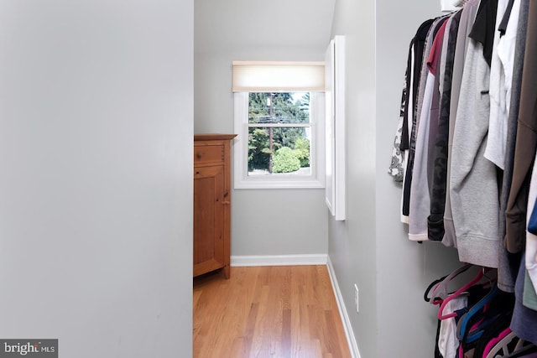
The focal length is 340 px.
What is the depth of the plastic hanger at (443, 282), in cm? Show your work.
Edges: (465, 263), (430, 304)
True span: about 20.7 cm
Apparent span = sqrt((465 - 430)^2 + (304 - 263)^2) = 54 px
Distance from the camera = focal length * true span / apparent span = 340 * 20.7 / 54 = 130.3 cm
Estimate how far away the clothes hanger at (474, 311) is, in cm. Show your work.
Edges: (495, 285), (457, 337)
True span: about 21.2 cm
Apparent span = sqrt((495 - 457)^2 + (337 - 285)^2) = 64 px
Distance from the camera = focal length * true span / apparent span = 340 * 21.2 / 64 = 112.6 cm
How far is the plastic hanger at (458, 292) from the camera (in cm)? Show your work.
Edges: (481, 268), (446, 319)
True span: about 22.4 cm
Apparent span = sqrt((481 - 446)^2 + (319 - 268)^2) = 62 px
Distance from the camera = focal length * true span / apparent span = 340 * 22.4 / 62 = 122.8 cm
